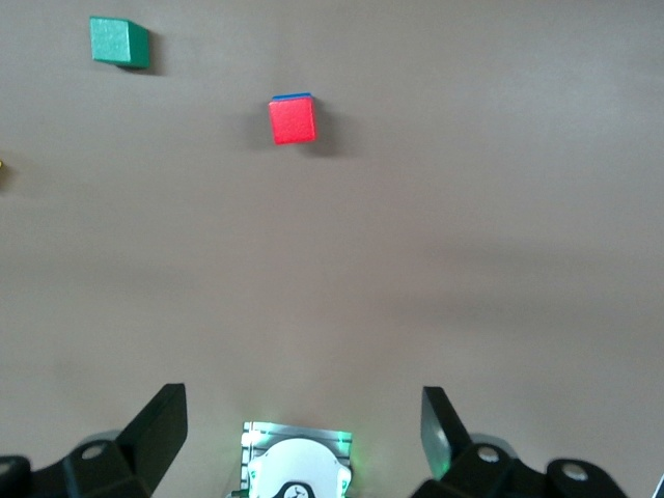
- Say the depth of the spot at pixel (95,412). Give it in inches. No need to be exact.
- 28 inches
- Which sits in front relative to the camera, the spot at pixel (255,91) or the spot at pixel (151,300)?
- the spot at pixel (255,91)
- Depth to the spot at pixel (624,19), please. Give it in inches. No need to be exact.
- 20 inches
- Can you tell how far the spot at pixel (315,346) is from the camera? Give it in inches. No need to be exact.
- 26 inches
- Tell me the distance from the viewpoint to the spot at pixel (53,106). Give it in inches. No need to be exact.
- 22 inches
- I need to know: is the spot at pixel (137,191) over 9.9 inches from the camera? Reply YES or NO.
- YES
- Checking: how far is the spot at pixel (624,19) from the spot at pixel (53,106)? Give it in inches. No need to be exact.
- 31 inches
- How far from the spot at pixel (95,412) is the spot at pixel (315,346)? Give it in inches. No need to be exact.
- 17 inches
